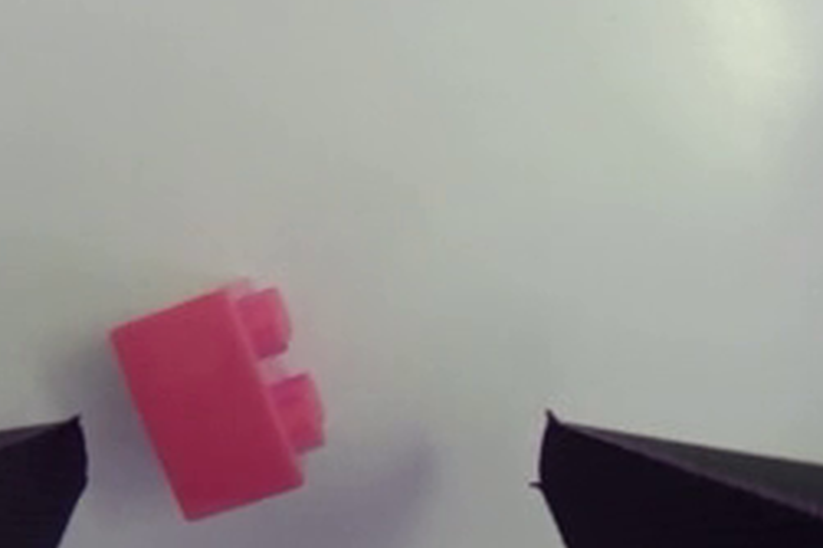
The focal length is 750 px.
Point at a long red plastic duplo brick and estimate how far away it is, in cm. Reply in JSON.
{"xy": [234, 418], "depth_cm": 10.5}
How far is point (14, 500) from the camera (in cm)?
9.0
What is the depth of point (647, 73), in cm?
13.3
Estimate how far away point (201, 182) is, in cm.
13.6
